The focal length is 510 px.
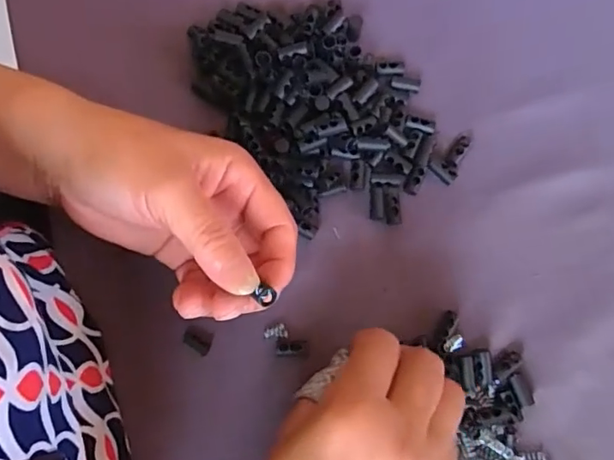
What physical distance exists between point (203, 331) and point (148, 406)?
0.050m

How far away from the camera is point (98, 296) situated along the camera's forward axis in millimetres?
314

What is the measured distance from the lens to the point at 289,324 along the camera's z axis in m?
0.301

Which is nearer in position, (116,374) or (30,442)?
(30,442)

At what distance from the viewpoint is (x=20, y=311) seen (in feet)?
0.669

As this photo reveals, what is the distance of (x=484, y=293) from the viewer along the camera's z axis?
0.304 meters

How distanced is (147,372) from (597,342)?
26.1 cm

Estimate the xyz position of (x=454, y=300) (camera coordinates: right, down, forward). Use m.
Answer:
(0.087, 0.042, 0.303)

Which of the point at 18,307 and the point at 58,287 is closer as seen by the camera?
the point at 18,307

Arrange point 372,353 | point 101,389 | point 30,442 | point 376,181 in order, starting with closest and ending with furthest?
point 30,442, point 372,353, point 101,389, point 376,181

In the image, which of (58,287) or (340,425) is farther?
(58,287)

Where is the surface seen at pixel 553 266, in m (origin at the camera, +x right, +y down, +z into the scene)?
(0.148, 0.022, 0.308)

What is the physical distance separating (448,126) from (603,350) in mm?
160

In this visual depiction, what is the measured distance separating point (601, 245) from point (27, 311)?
0.310 meters

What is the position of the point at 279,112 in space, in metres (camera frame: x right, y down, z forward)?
(-0.016, -0.070, 0.309)

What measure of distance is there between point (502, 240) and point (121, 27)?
0.297 meters

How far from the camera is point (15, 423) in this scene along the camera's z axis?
19.0 centimetres

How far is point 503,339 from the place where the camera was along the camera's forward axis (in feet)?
0.977

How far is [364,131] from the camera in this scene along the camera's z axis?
0.310 metres

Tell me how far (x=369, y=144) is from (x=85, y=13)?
22.4 centimetres

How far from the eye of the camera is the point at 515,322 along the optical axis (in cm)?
30.0

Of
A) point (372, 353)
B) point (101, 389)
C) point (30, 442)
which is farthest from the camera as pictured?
point (101, 389)

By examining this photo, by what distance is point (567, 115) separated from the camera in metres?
0.326
